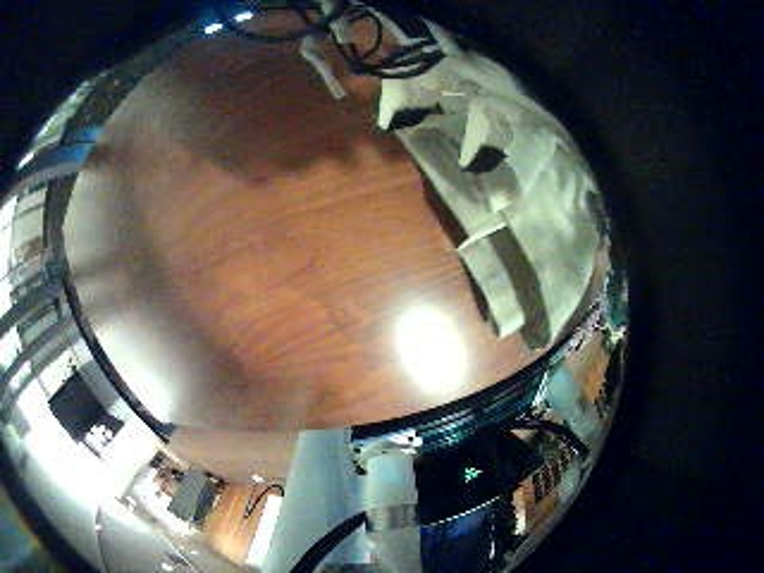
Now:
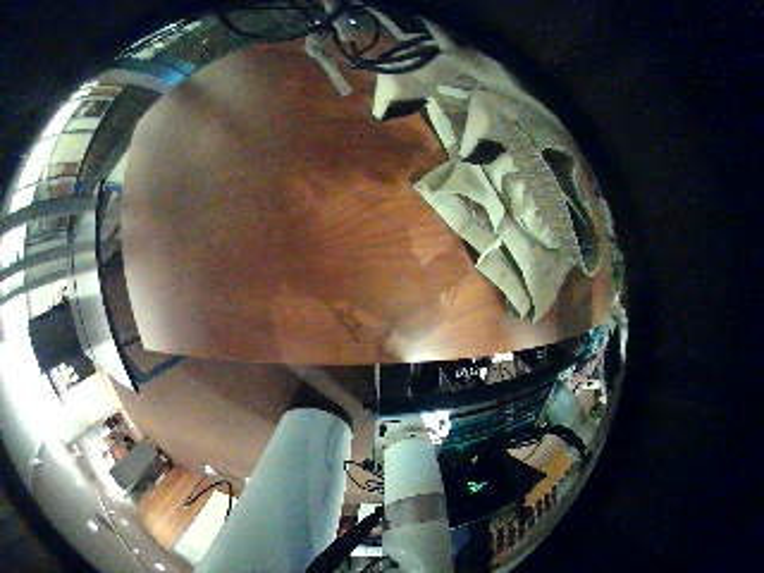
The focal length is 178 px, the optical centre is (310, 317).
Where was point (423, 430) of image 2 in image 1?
[395, 446]
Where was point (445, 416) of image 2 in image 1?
[412, 434]
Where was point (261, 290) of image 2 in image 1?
[209, 393]
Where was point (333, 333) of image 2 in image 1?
[270, 416]
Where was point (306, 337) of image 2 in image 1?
[255, 419]
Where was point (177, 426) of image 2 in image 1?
[217, 448]
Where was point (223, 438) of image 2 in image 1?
[260, 448]
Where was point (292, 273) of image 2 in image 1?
[221, 384]
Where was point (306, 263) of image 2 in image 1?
[227, 378]
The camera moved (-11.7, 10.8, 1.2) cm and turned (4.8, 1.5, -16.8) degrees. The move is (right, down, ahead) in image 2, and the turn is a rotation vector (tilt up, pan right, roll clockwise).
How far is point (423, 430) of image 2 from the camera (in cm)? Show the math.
In image 1: (395, 446)
Lens distortion: too large to triangulate
Estimated depth ≈ 23.7 cm
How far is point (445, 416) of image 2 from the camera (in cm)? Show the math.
In image 1: (412, 434)
Lens distortion: too large to triangulate
Estimated depth ≈ 22.6 cm
